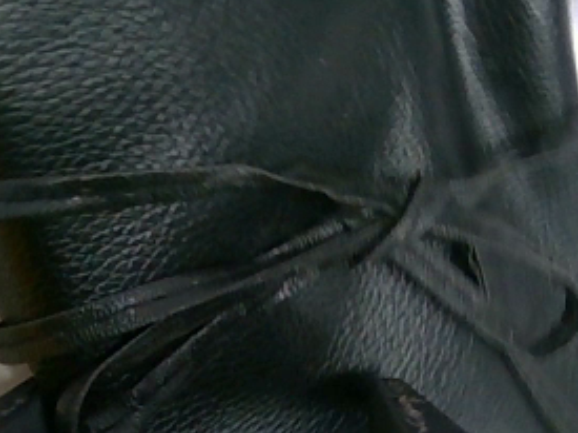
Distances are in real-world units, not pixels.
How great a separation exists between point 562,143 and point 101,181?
0.093 m

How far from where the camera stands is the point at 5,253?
0.394 feet

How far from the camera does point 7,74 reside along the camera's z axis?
116 millimetres

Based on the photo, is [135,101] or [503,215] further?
[503,215]

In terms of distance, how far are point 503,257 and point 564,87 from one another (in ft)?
0.113

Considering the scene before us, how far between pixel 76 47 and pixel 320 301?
0.056m

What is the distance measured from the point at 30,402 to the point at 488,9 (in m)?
0.104

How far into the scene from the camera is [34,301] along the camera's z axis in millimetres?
121

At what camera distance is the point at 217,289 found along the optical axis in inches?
5.07

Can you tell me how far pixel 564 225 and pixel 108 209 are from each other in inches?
3.84

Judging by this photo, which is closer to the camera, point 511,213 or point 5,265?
point 5,265

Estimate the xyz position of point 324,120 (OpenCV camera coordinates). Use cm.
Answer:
(0.6, -1.5, 13.7)

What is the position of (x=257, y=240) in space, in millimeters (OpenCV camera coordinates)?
(-5, 4, 133)

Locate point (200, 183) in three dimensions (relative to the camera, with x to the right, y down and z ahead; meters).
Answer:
(-0.014, -0.005, 0.128)

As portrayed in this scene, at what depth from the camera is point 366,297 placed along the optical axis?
0.467ft

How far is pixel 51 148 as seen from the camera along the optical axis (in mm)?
119

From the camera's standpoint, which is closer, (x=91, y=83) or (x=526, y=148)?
(x=91, y=83)

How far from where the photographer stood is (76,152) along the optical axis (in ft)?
0.396

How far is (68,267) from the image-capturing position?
0.121 m

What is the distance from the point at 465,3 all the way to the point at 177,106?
0.058 metres

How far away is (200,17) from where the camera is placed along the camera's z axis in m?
0.128
